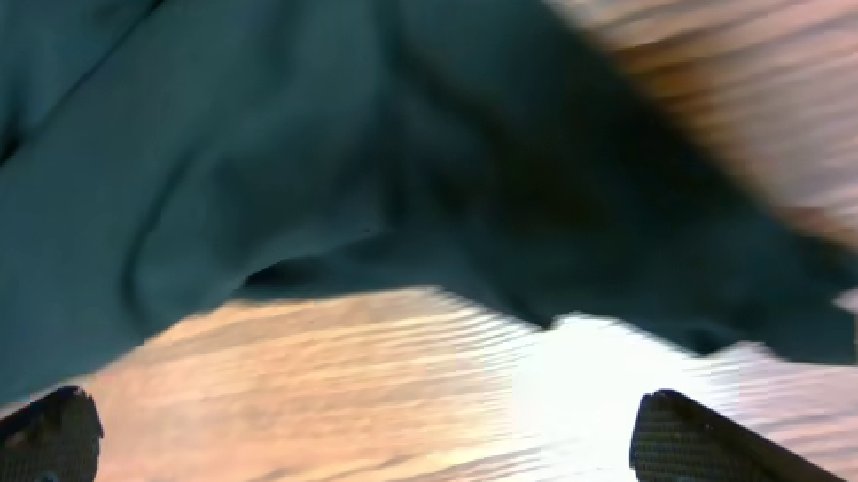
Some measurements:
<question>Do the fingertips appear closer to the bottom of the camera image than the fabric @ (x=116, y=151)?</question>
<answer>Yes.</answer>
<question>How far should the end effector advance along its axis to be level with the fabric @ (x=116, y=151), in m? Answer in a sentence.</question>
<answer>Measured along the approach axis, the fingertips are short of the fabric @ (x=116, y=151) by 0.149 m.</answer>
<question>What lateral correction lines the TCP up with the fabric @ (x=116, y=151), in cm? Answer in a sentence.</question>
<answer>Seen from the wrist camera, the fabric @ (x=116, y=151) is offset from the fingertips by 10.2 cm left.</answer>
